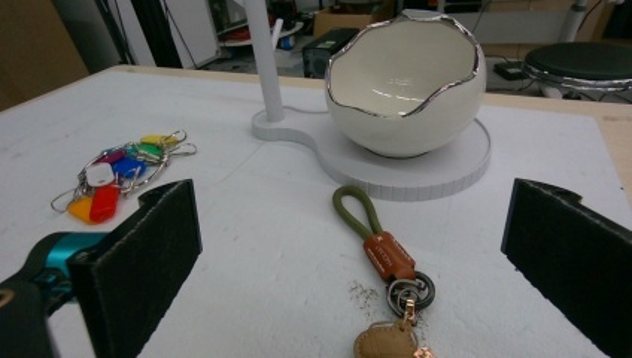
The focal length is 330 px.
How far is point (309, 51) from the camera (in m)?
1.620
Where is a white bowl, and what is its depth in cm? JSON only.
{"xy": [404, 79], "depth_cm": 32.2}
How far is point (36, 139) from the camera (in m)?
0.429
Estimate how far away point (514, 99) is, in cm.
42.2
